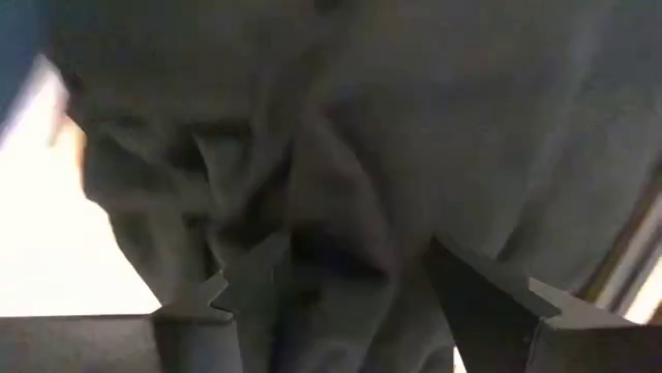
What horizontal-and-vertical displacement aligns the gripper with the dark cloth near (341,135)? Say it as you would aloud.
one centimetre to the left / three centimetres up
